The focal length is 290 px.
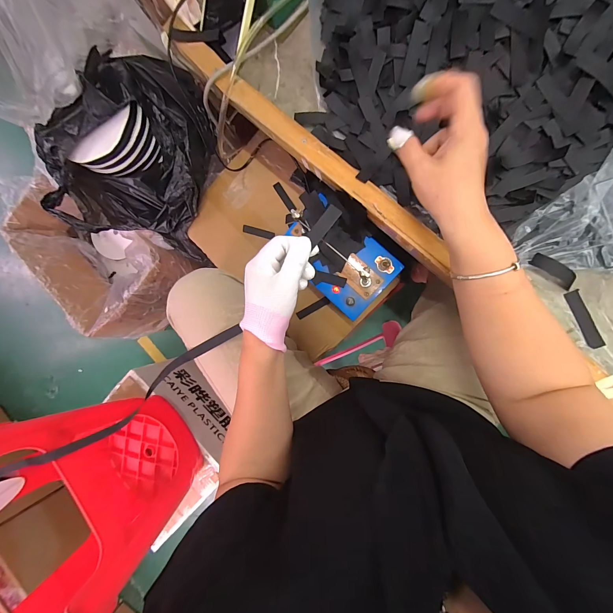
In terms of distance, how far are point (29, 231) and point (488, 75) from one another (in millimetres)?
1295

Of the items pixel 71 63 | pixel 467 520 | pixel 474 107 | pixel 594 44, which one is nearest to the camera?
pixel 467 520

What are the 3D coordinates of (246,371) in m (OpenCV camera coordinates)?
(-0.068, 0.074, 0.331)

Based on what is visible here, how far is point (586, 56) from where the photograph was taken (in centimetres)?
32.1

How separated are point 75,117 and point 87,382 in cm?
118.9

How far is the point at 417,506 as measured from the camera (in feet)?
0.664

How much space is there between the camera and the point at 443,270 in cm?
34.7

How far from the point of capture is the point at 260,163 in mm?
607

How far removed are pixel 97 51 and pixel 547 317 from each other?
0.781m

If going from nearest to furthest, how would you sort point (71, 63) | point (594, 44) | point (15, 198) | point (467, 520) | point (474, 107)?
point (467, 520), point (474, 107), point (594, 44), point (71, 63), point (15, 198)

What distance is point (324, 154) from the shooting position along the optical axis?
37.0cm

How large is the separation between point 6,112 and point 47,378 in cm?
120.5

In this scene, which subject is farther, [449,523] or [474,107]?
[474,107]

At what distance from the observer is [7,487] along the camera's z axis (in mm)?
542

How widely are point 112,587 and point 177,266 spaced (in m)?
0.722

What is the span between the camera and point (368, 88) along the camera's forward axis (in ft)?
1.210

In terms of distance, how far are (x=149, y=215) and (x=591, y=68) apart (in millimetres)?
747

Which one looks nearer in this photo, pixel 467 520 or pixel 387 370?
pixel 467 520

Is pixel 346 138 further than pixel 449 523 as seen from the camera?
Yes

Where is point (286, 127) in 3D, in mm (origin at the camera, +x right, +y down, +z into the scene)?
(-26, -232, 378)

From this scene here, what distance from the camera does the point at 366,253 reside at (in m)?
0.446

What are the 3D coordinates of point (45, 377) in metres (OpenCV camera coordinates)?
(-1.130, 0.306, 1.258)

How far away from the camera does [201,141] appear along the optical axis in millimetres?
573
